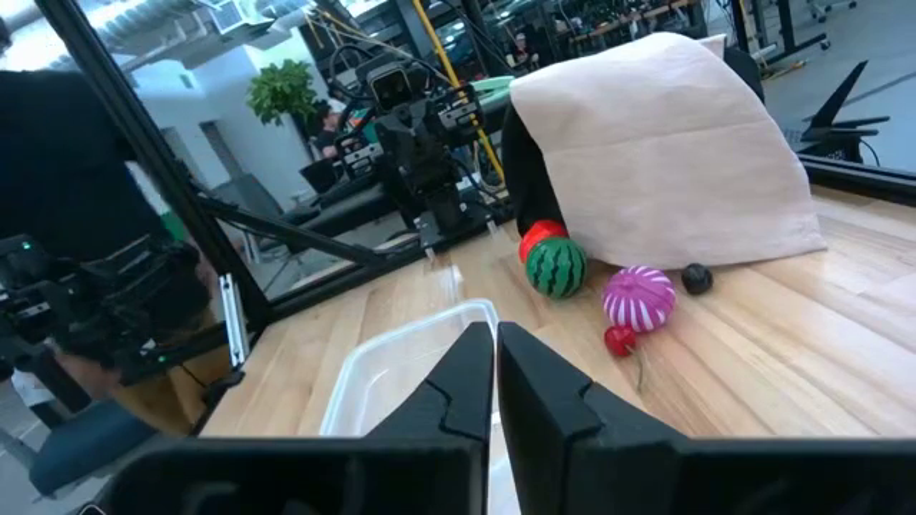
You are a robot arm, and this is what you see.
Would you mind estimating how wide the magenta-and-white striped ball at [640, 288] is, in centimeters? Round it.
About 5 centimeters, judging by the image.

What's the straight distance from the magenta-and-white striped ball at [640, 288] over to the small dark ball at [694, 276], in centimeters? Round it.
Roughly 6 centimeters.

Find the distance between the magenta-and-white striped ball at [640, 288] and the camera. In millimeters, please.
Roughly 367 millimeters from the viewpoint.

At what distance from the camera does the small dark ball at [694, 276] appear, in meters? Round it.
Roughly 0.39 meters from the viewpoint.

